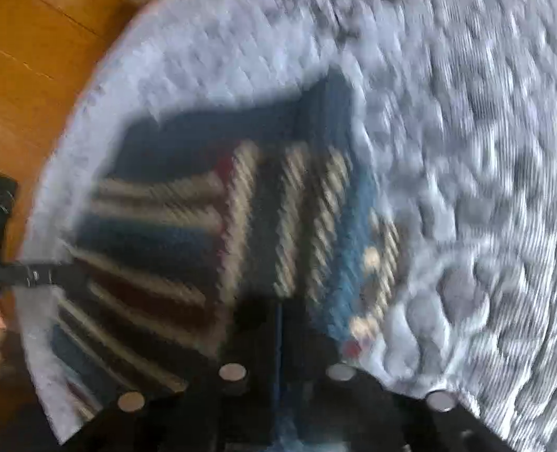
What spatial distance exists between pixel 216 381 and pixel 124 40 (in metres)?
0.686

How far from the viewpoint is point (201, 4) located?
353 mm

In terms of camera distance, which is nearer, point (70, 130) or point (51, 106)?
point (70, 130)

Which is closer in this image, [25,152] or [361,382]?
[361,382]

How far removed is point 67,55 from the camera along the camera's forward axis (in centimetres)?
139.4

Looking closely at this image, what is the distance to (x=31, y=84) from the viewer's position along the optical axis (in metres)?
1.271

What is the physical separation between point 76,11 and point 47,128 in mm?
754

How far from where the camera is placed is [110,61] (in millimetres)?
520

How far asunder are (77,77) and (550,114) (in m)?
2.057

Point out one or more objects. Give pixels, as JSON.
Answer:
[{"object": "garment", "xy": [190, 229]}]

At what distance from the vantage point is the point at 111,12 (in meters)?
1.534

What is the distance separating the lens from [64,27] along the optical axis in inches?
52.06

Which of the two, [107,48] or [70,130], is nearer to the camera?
[70,130]

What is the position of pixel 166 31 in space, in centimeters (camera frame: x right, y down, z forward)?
(-16.0, -27.6, 38.4)

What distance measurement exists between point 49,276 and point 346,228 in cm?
25.3

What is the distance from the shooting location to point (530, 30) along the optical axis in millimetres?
111

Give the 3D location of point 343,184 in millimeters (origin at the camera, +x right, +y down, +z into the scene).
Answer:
(28, -18, 139)

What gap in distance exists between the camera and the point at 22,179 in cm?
132.3
